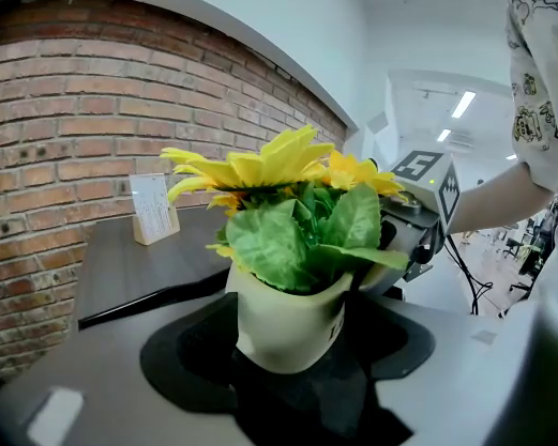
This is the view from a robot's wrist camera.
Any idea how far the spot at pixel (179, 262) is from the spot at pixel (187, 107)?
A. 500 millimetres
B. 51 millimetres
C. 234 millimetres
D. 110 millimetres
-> A
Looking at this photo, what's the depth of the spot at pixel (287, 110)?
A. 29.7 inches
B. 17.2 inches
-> A
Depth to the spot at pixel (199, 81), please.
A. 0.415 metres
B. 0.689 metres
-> A
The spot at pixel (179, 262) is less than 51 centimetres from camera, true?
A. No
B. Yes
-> B
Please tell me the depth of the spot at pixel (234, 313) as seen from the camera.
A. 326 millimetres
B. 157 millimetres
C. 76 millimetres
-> C
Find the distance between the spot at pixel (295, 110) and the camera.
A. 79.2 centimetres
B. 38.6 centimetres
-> A
